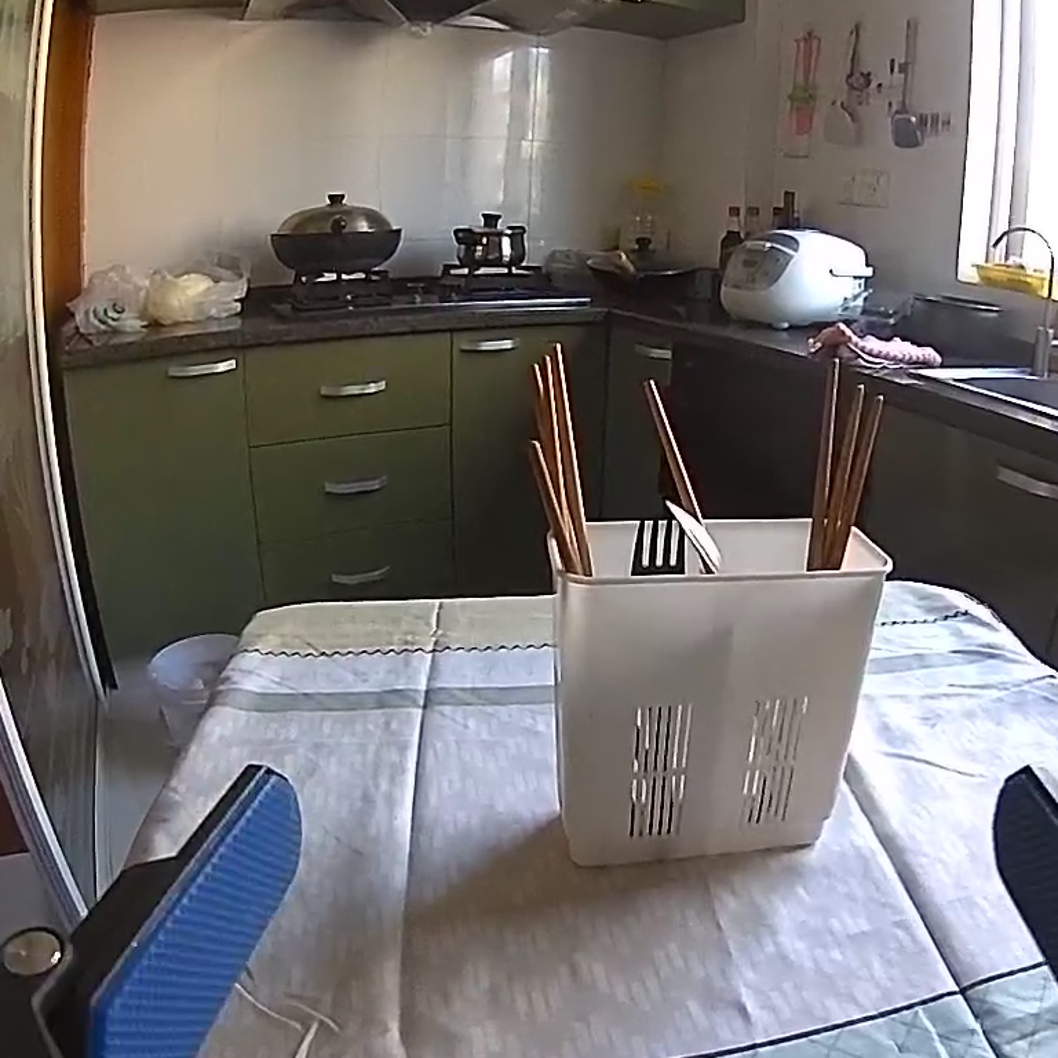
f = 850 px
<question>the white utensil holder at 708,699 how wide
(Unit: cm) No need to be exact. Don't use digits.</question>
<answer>Fourteen centimetres.</answer>
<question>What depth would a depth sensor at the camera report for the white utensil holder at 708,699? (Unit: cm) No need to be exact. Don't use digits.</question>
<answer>Thirty-six centimetres.</answer>
